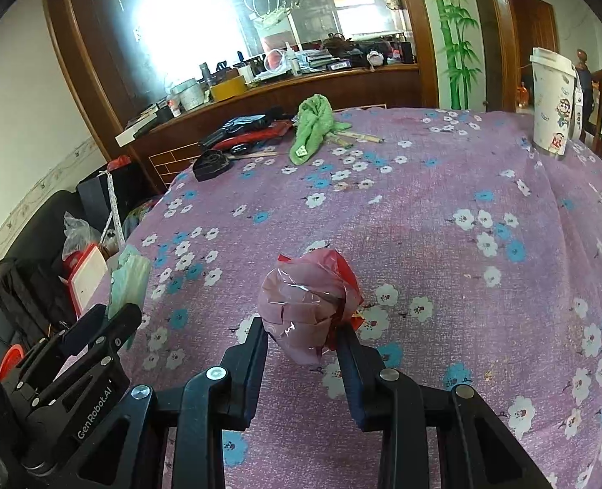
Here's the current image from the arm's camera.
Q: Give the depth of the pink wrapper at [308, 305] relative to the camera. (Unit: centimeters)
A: 9.8 centimeters
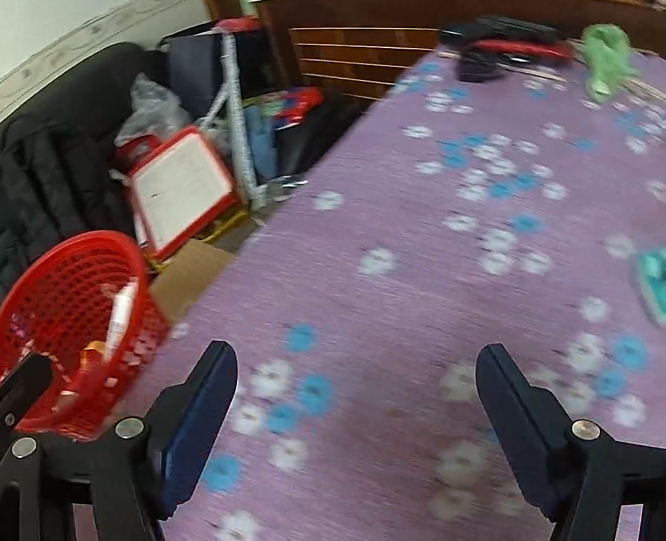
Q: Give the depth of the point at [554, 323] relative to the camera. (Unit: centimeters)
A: 22.4 centimeters
